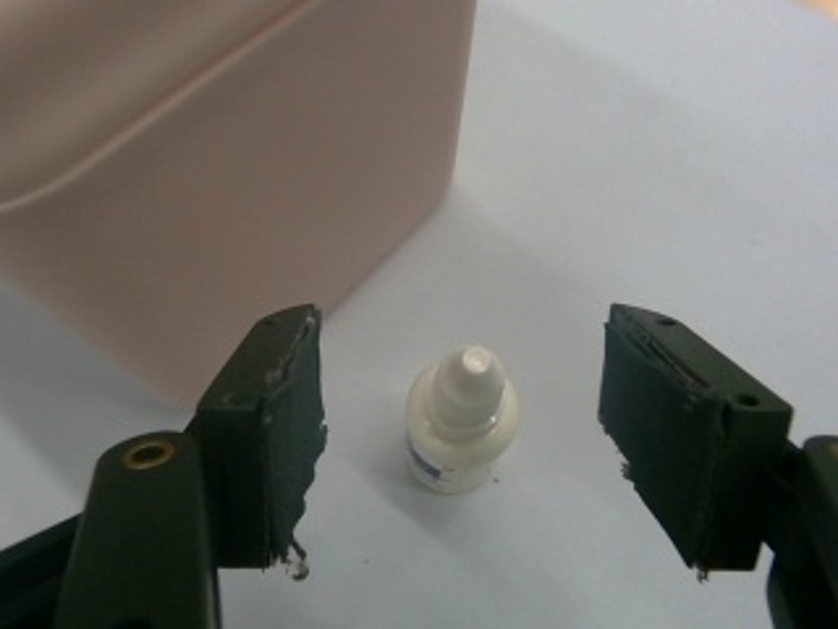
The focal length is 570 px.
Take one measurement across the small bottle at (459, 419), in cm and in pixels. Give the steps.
Physical size ~ 2.9 cm
Endpoints: (407, 419), (517, 419)
Size in the image = 517 - 407 = 110 px
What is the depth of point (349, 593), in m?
0.18
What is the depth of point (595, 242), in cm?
23.8
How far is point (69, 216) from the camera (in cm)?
10.0
